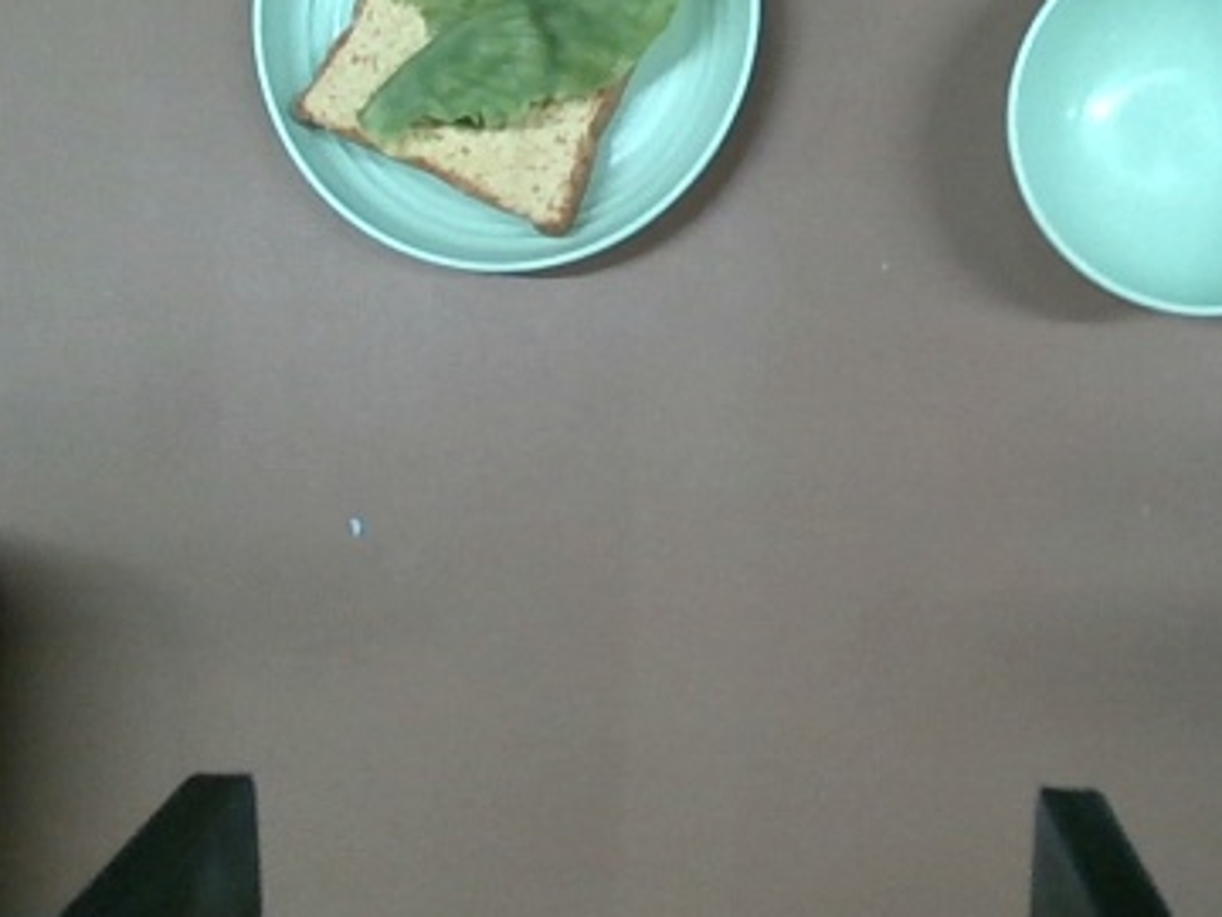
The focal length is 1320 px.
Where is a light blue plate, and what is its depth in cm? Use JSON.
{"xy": [694, 76], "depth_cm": 50.6}
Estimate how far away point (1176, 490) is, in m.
0.498
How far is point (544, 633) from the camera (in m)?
0.527
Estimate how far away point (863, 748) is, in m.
0.513
